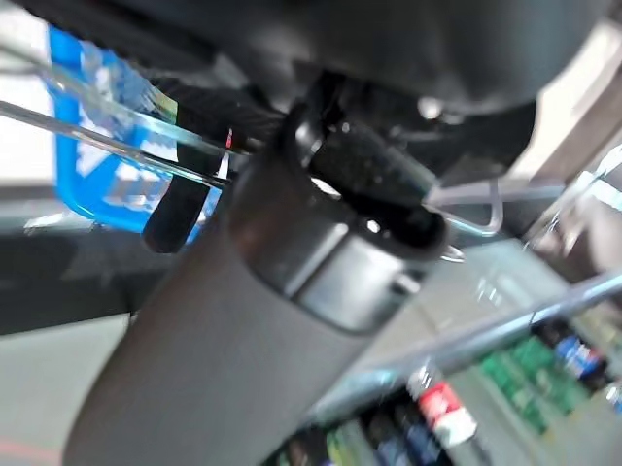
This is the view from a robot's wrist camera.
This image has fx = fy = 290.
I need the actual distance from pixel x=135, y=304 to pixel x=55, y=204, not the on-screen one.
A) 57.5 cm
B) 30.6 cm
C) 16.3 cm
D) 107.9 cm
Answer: B
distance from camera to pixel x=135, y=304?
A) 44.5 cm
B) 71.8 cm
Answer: B
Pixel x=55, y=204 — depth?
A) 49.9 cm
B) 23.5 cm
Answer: A
